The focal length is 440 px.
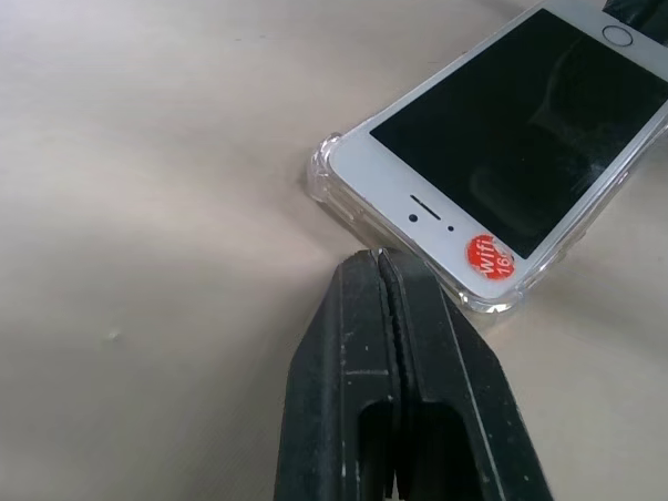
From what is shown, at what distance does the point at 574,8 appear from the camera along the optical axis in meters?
0.145

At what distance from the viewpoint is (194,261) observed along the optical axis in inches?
3.93

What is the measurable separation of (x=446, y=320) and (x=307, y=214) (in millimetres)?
53

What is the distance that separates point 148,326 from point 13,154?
0.058 m

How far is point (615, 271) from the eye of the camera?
11.4 cm

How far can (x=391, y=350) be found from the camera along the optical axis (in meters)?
0.063

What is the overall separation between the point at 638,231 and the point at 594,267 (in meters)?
0.021

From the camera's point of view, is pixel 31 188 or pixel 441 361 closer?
pixel 441 361

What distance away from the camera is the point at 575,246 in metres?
0.116

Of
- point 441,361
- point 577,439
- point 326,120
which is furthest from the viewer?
point 326,120

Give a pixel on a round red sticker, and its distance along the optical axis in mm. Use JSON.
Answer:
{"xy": [491, 257], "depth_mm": 101}

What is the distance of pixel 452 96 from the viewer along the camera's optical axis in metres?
0.124

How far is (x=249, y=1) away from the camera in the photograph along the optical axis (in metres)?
0.144

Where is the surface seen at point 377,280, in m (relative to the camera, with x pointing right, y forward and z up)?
(0.008, 0.078, -0.005)

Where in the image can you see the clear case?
[337, 193]

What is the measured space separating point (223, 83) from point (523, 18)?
103mm

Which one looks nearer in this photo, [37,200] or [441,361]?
[441,361]

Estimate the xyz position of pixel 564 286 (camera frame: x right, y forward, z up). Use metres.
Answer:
(0.059, 0.110, -0.009)

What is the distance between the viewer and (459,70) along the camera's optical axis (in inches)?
5.06
